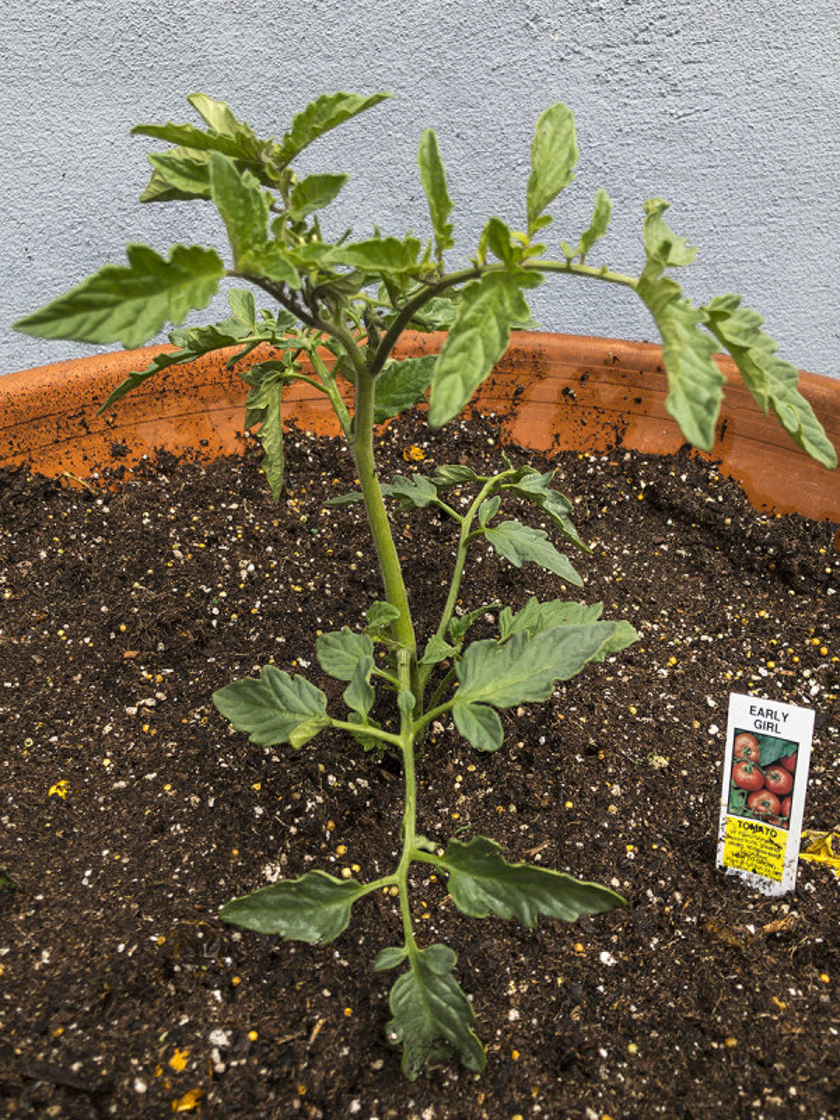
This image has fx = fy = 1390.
Input: open gripper how much for the plastic plant tag? Reply in plain English.
Output: Probably around 28 mm.
Input: closer one? the green leaf near [681, 333] / the plastic plant tag
Reply in plain English.
Output: The green leaf.
